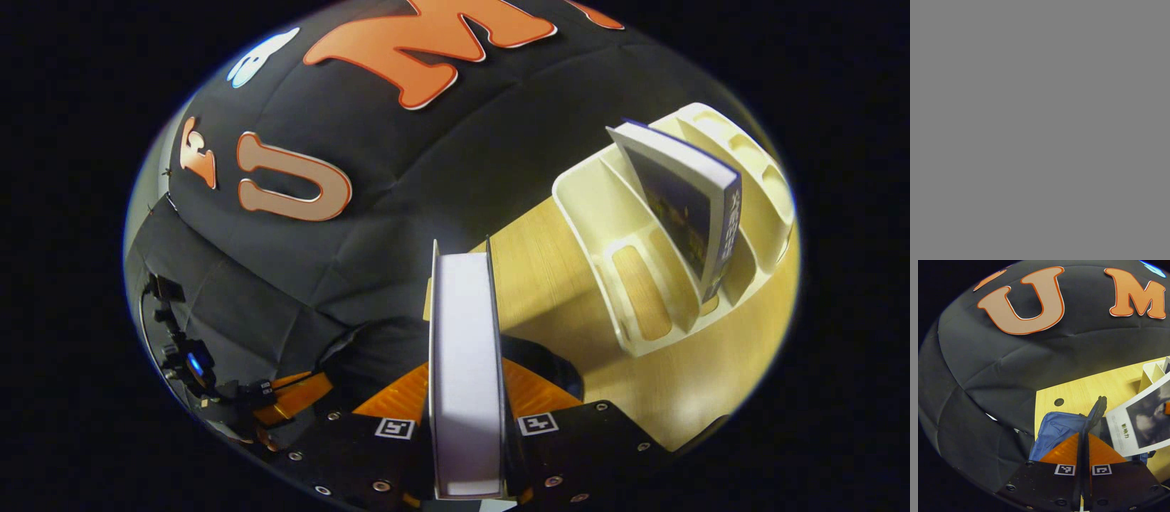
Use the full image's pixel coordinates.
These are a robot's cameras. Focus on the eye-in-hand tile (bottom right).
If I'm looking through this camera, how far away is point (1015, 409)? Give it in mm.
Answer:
approximately 753 mm
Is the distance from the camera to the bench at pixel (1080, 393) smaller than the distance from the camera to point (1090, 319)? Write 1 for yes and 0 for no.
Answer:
0
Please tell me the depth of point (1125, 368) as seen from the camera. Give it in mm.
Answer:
approximately 574 mm
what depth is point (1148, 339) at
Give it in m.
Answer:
approximately 0.367 m
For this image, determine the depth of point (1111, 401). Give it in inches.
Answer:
approximately 18.6 in
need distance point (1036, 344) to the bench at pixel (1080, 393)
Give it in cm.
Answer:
approximately 37.7 cm
